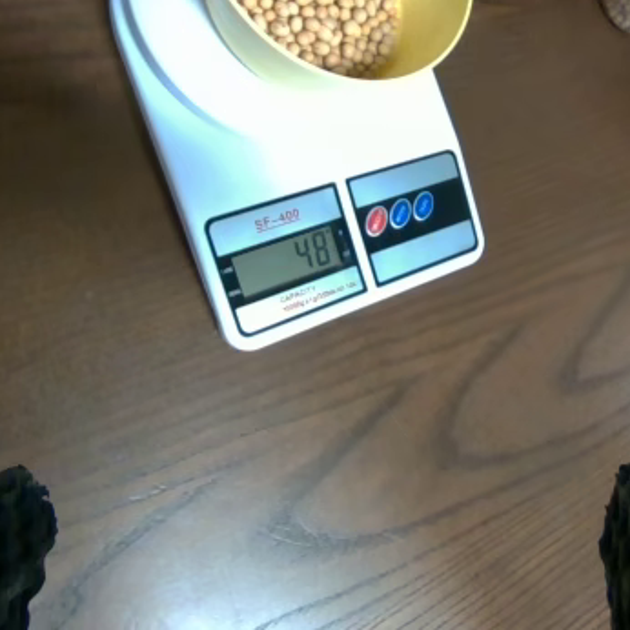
If this photo were flipped left to right, which half would the part of the pale yellow bowl @ (430, 26) appear in, left or right? Format: JSON
Answer: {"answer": "left"}
Would a small pan to the right move the pale yellow bowl @ (430, 26) closer to the edge of the picture? Format: JSON
Answer: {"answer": "no"}
